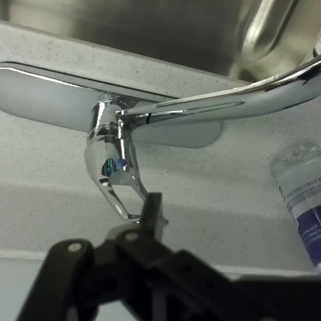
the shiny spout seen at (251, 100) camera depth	22.5cm
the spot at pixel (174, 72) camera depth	35.0cm
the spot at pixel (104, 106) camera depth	34.1cm
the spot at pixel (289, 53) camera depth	42.3cm
